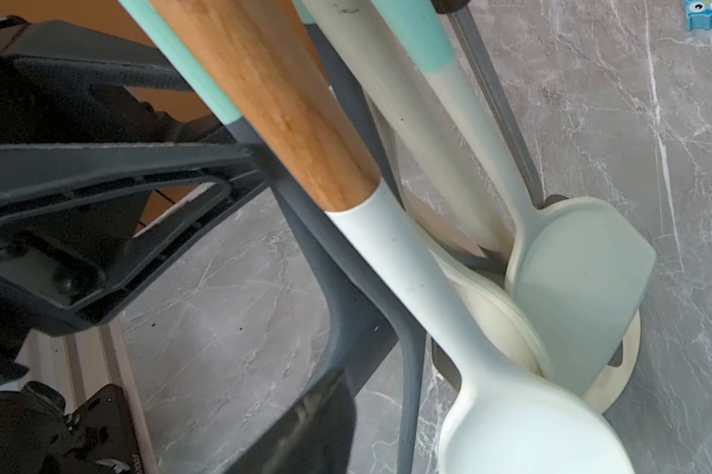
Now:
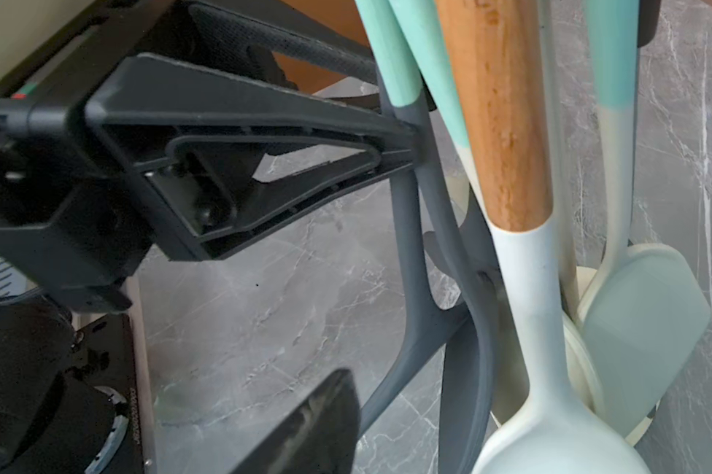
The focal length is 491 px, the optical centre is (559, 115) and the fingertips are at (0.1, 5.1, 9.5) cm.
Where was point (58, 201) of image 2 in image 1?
out of view
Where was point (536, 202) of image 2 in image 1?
[349, 177]
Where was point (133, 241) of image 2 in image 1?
[4, 317]
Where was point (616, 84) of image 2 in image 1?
[425, 47]
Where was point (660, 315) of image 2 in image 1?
[599, 266]
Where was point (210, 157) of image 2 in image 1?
[50, 229]
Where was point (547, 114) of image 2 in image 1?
[350, 92]
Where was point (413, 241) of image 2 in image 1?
[318, 253]
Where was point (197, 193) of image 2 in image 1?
[54, 266]
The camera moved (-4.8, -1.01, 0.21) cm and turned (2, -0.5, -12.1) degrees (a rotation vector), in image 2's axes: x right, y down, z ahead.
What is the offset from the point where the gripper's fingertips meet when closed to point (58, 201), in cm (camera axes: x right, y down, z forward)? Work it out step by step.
In image 1: out of view, so can't triangulate
Depth: about 13.0 cm
Right of the camera = (x - centre x) * depth / focal length = (58 - 559) * 13.0 / 491 = -13.3 cm
Down from the camera = (y - centre y) * depth / focal length = (201 - 115) * 13.0 / 491 = 2.3 cm
From the fingertips = (right, down, depth) - fingertips = (-13.3, 2.3, 13.0) - (0.1, 5.1, 9.5) = (-13.4, -2.8, 3.5) cm
Would the fingertips close on that exact spot? no
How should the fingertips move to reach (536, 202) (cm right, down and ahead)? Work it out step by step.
In image 1: (349, 177)
Lens distortion: small
With the camera's turn undone = (349, 177) rotated by (-2, 0.5, 12.1) degrees = (343, 149)
Shift in x = 343 - 536 = -193 px
Pixels from centre = 343 - 559 = -216 px
Depth = (focal length * move right - pixels from centre * move ahead) / shift = (491 * (-4.8) - (-216) * 0.21) / (-193) = (-2356.8 - (-45.36)) / (-193) = -2311.44 / (-193) = 12.0 cm
Right of the camera = (x - centre x) * depth / focal length = (536 - 559) * 12.0 / 491 = -0.6 cm
Down from the camera = (y - centre y) * depth / focal length = (202 - 115) * 12.0 / 491 = 2.1 cm
From the fingertips = (right, down, depth) - fingertips = (-0.6, 2.1, 12.0) - (0.1, 5.1, 9.5) = (-0.7, -3.0, 2.5) cm
Would the fingertips close on that exact spot? no
